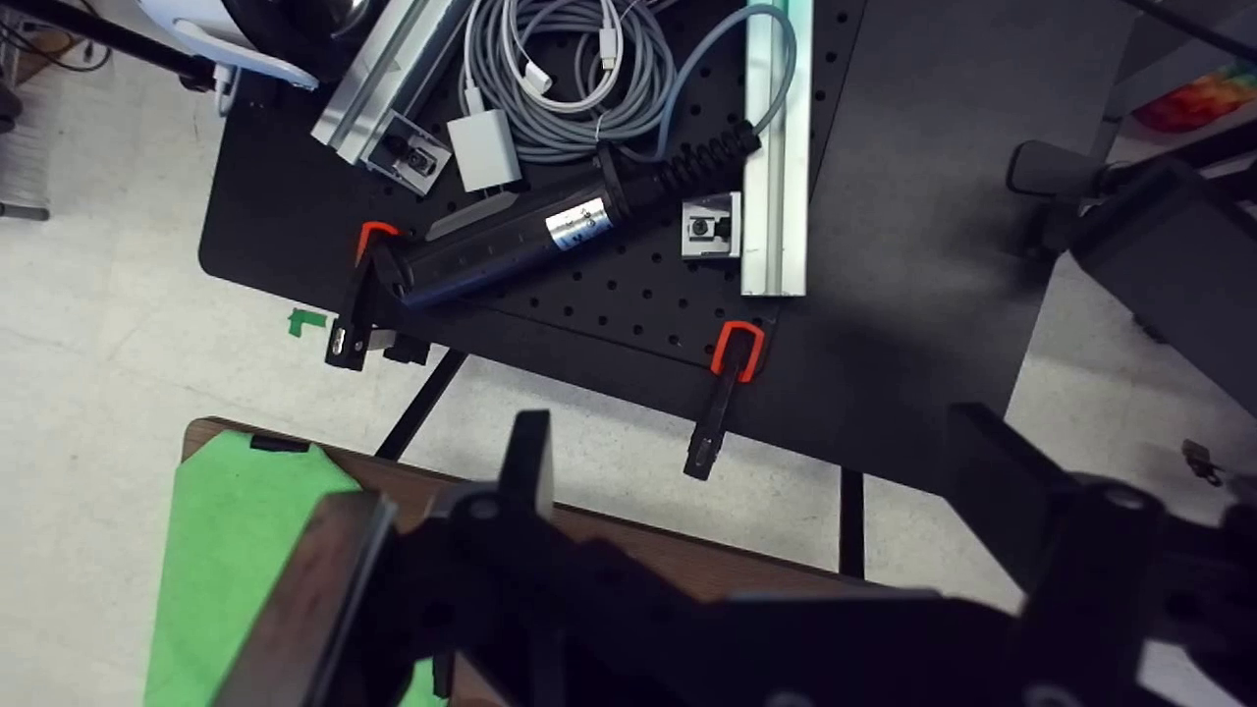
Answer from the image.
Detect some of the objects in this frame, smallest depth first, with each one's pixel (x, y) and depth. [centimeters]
1. black perforated board: [920, 300], 43.8 cm
2. black orange clamp: [738, 350], 44.2 cm
3. metal bracket: [711, 226], 44.6 cm
4. black cylindrical tool: [504, 235], 44.8 cm
5. coiled gray cable: [647, 103], 46.9 cm
6. white USB cable: [532, 80], 46.9 cm
7. white power adapter: [484, 153], 47.0 cm
8. black perforated board: [632, 286], 47.4 cm
9. black orange clamp: [354, 333], 49.8 cm
10. metal bracket: [406, 153], 50.7 cm
11. green cloth: [239, 511], 61.4 cm

